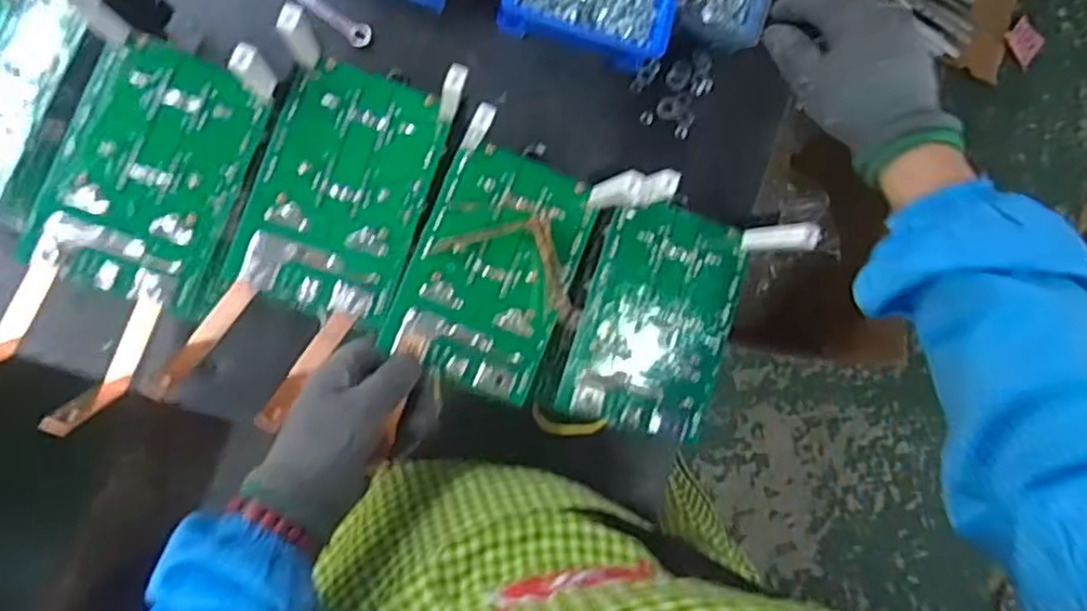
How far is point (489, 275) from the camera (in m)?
0.497
